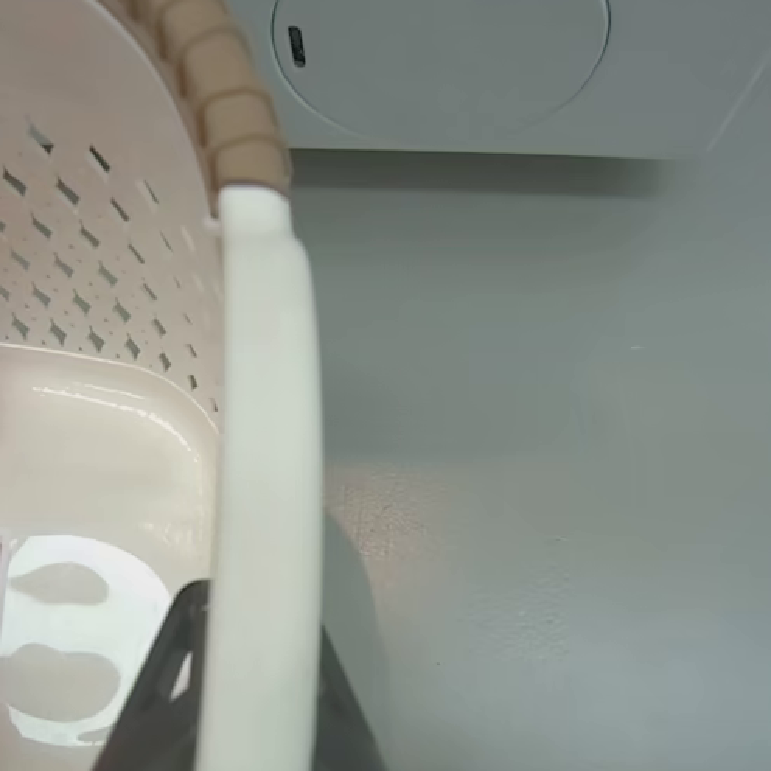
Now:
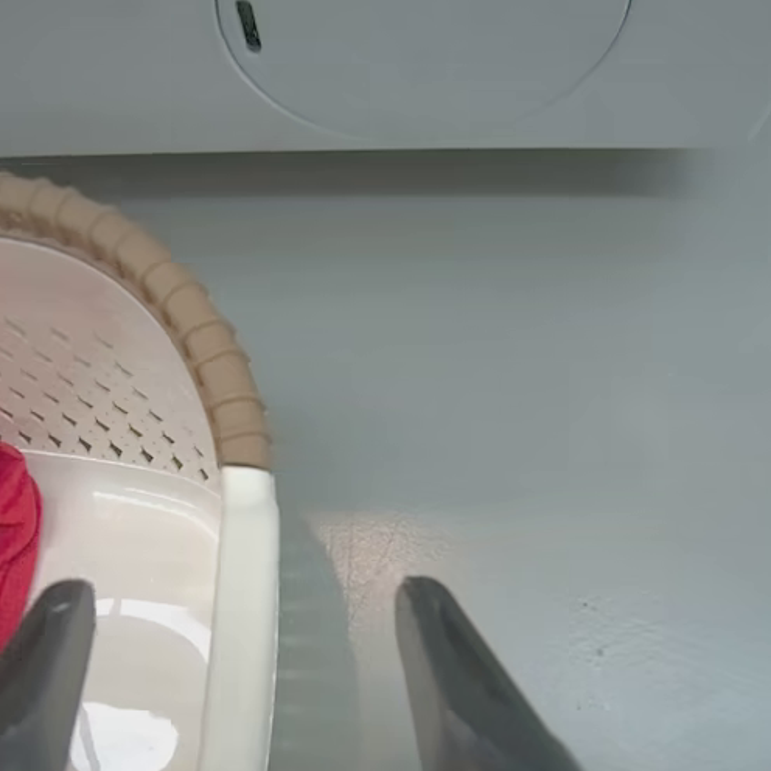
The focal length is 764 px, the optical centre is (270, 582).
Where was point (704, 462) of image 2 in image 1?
[766, 362]
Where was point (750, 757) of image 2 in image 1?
out of view
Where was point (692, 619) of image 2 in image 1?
[748, 548]
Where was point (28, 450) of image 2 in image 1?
out of view
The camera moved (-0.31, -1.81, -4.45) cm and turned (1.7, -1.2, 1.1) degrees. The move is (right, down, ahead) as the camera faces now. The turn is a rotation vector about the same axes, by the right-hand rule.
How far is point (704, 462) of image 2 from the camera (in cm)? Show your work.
Match in image 1: (766, 362)
Lens distortion: small
With the camera's turn undone = (766, 362) rotated by (-1.7, 1.2, -1.1) degrees = (781, 374)
Disparity in y = 374 - 462 = -88 px
Pixels from centre = 374 - 582 = -208 px
Depth = (focal length · move down - pixels from centre · move ahead) / disparity = (764 · (-1.81) - (-208) · (-4.45)) / (-88) = (-1382.84 - 925.6) / (-88) = -2308.44 / (-88) = 26.2 cm
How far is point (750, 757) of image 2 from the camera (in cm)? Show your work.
Match in image 1: out of view, so can't triangulate
Estimated depth ≈ 24.0 cm
